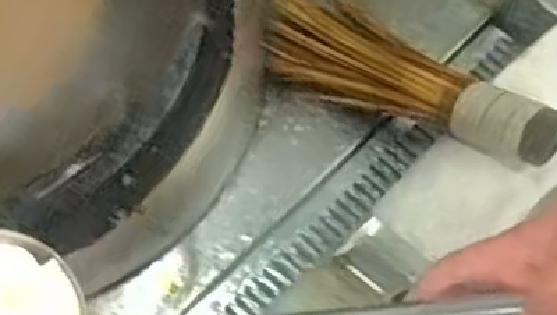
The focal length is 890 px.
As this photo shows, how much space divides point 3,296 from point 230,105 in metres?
0.326

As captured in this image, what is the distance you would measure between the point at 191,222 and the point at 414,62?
0.242m

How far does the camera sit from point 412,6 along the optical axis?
896 mm

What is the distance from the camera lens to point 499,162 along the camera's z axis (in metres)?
0.732

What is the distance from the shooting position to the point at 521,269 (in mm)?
427

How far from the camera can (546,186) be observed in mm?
724

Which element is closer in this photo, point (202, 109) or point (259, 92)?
point (202, 109)

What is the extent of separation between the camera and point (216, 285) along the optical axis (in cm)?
78.8

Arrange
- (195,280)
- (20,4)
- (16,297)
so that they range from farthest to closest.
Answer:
1. (195,280)
2. (20,4)
3. (16,297)

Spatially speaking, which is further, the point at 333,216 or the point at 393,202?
the point at 333,216

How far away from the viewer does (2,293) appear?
545 millimetres

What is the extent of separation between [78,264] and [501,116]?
38.5 centimetres

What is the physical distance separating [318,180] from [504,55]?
0.728ft

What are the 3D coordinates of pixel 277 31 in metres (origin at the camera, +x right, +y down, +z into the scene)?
(-0.001, -0.113, 0.802)

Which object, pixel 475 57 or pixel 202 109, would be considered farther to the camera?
pixel 475 57

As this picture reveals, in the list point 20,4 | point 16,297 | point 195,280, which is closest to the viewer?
point 16,297

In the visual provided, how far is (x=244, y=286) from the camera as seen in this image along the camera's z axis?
30.99 inches

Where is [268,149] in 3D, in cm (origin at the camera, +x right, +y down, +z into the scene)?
(-1.0, -0.7, 81.5)

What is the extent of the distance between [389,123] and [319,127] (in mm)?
64

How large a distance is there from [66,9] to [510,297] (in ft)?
1.470

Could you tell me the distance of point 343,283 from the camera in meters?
0.670

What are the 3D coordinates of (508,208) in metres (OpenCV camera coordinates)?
(0.184, 0.041, 0.712)

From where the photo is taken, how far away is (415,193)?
727mm
